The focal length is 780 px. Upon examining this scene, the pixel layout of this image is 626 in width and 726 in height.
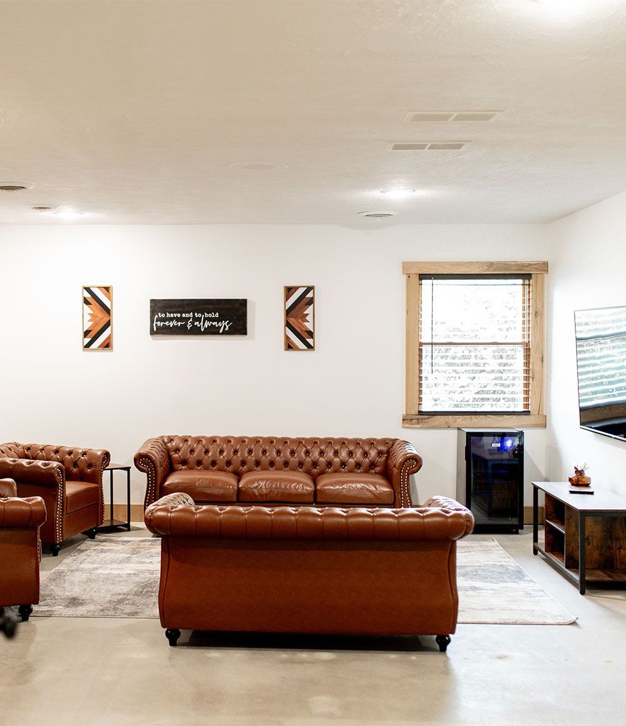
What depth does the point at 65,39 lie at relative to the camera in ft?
10.2

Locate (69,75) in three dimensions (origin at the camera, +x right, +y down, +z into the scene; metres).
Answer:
(-1.11, -1.31, 3.54)

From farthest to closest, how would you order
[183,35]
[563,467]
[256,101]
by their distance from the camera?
[563,467] → [256,101] → [183,35]

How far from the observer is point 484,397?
810 cm

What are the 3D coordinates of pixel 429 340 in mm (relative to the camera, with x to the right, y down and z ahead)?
(1220, -232, 8102)

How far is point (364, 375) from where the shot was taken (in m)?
8.09

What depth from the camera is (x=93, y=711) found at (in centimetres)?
375

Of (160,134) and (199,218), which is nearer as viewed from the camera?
(160,134)

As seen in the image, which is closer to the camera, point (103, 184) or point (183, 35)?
point (183, 35)

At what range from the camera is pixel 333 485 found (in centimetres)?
702

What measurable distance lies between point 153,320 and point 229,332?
804 millimetres

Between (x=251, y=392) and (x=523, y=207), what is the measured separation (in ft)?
10.7

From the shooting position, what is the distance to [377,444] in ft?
25.2

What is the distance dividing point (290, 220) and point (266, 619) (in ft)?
14.8

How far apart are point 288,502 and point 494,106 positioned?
416 cm

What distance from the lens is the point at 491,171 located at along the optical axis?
553 cm

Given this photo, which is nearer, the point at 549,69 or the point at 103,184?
the point at 549,69

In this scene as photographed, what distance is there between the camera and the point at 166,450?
25.1ft

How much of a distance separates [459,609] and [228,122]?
138 inches

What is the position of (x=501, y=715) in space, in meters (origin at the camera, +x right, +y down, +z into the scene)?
(0.91, 1.70, 3.74)

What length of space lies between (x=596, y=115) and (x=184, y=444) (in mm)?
4999

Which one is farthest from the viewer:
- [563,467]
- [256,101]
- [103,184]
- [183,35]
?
[563,467]

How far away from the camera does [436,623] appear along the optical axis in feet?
14.5
